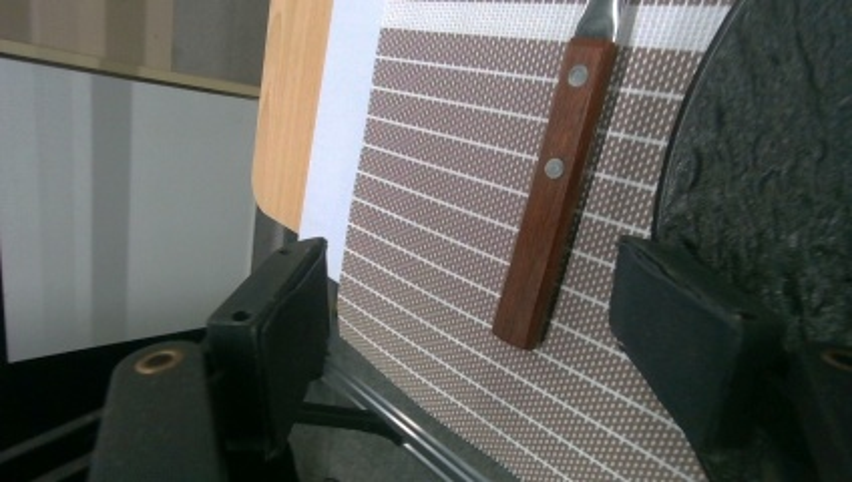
Operator: Width of the brown wooden handle greater than 30 mm? Write 1 for yes and 0 for no.
Robot: 0
Operator: Roughly how long would you say the brown wooden handle is?
Robot: around 96 mm
Operator: i need the depth for the dark slab
Robot: around 92 mm
Operator: Say the depth of the brown wooden handle.
Robot: around 134 mm
